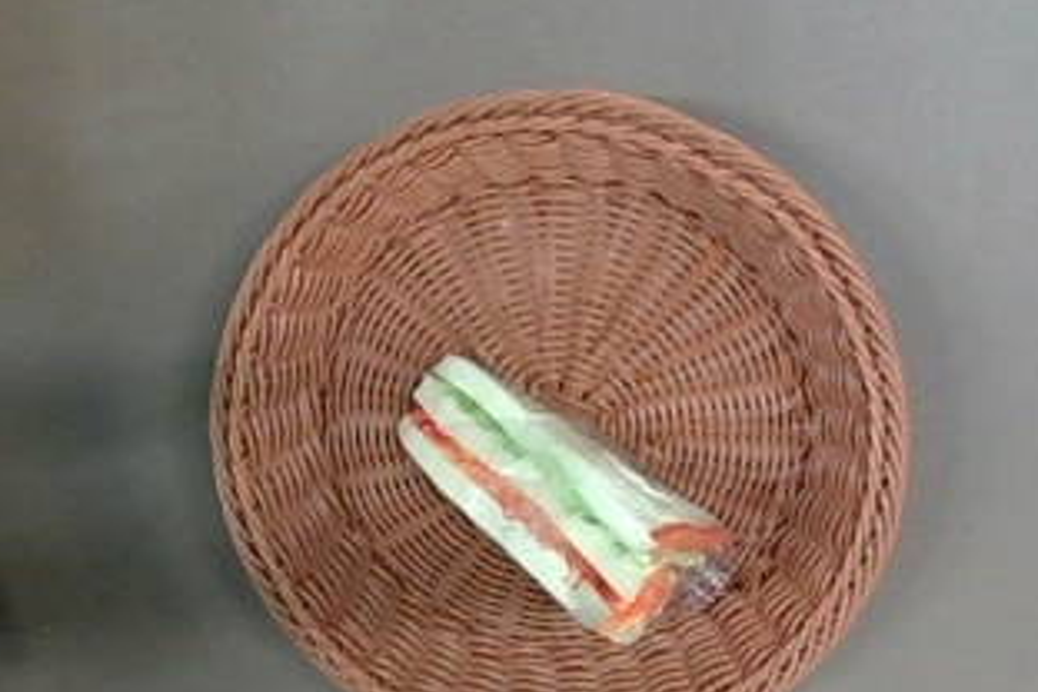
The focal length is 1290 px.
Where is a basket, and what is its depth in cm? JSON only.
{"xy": [317, 557], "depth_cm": 58.3}
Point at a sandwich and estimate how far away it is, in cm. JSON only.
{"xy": [560, 504], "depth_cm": 50.1}
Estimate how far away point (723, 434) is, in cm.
57.5
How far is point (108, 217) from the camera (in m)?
0.589
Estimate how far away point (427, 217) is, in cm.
56.4
